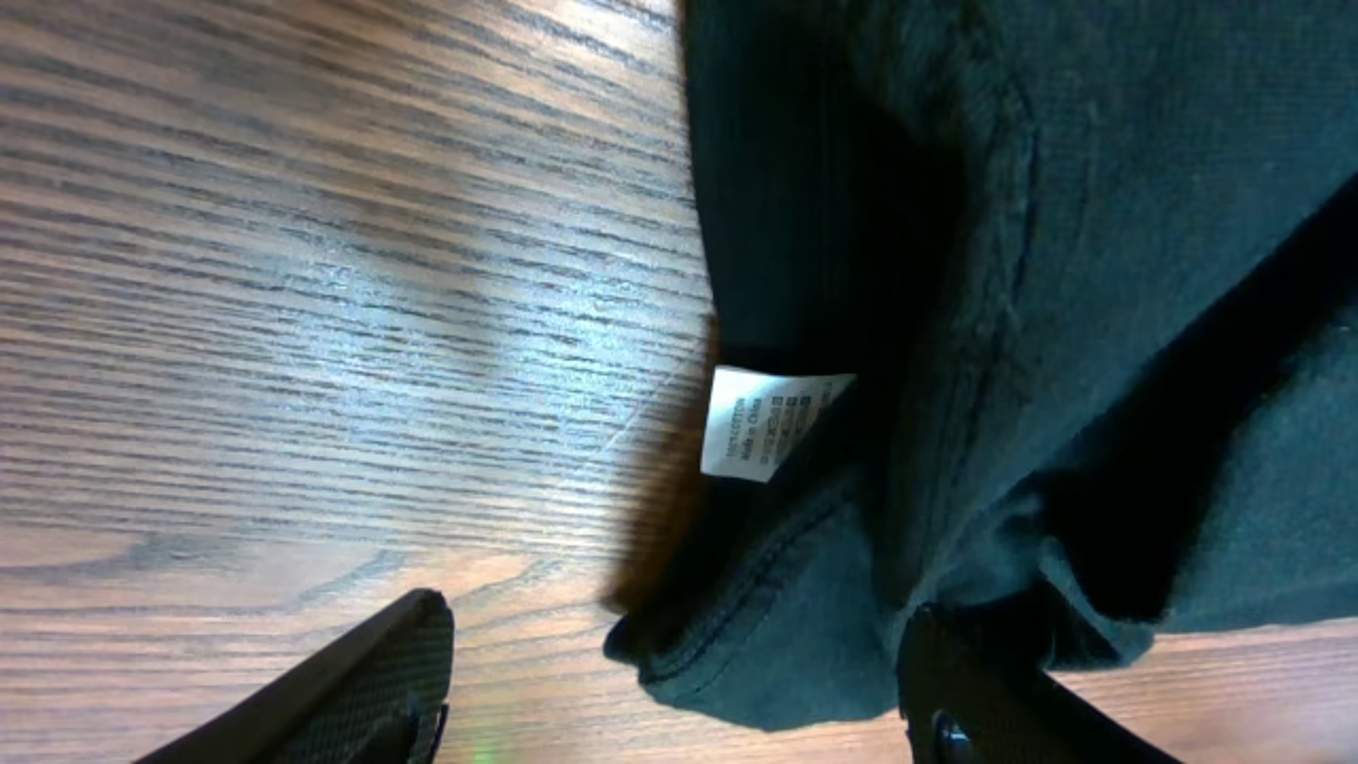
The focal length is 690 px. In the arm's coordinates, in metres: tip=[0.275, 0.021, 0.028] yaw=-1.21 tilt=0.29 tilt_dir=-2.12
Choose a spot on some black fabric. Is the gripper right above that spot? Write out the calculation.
Black fabric: at (1030, 202)
Going straight down, the gripper lands at: (637, 430)
Gap right in the picture ≈ 0.046 m
Gap up in the picture ≈ 0.052 m
Picture right, in the arm's axes = (cos(yaw), sin(yaw)) = (cos(-1.21), sin(-1.21)) = (0.353, -0.936)
Picture up, in the arm's axes = (-sin(yaw), cos(yaw)) = (0.936, 0.353)
Move = gap right · picture right + gap up · picture up = 0.046 · (0.353, -0.936) + 0.052 · (0.936, 0.353) = (0.065, -0.025) m
Target = tip + move = (0.275, 0.021) + (0.065, -0.025) = (0.340, -0.004) m
Length of the move = √(0.065² + (-0.025)²) = 0.070 m
Lined up (within 0.02 m)? 0.070 ≥ 0.02, so no
